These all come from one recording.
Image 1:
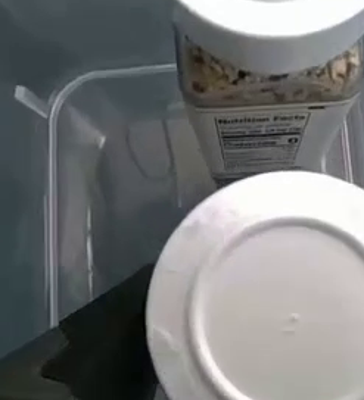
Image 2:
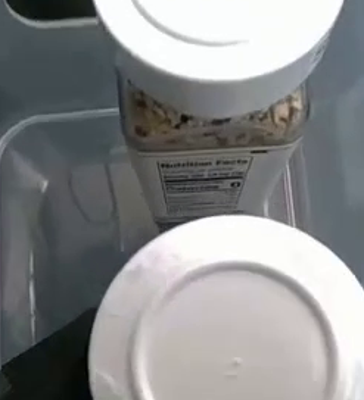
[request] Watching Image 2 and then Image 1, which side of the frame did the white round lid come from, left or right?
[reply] left
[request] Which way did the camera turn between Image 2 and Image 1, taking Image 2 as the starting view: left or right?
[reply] left
